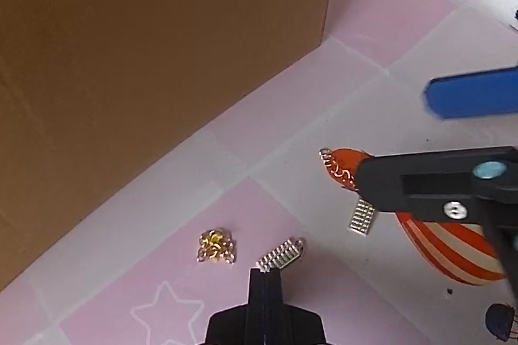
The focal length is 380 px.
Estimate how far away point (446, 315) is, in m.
0.122
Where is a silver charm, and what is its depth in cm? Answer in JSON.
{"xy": [281, 255], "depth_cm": 13.5}
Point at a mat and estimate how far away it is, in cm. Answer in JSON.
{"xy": [169, 332], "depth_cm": 11.9}
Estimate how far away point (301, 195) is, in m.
0.148
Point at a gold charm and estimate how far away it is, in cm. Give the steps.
Pixel: (216, 247)
Edges: (198, 244), (236, 246)
Size in pixels = √((236 − 198)² + (246 − 244)²) = 38 px
Real size ≈ 1.4 cm
Depth = focal length × real size ÷ size in pixels = 380 × 1.4 ÷ 38 = 14.0 cm
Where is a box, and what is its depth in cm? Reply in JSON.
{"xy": [45, 53], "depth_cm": 8.2}
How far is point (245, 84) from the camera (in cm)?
16.7
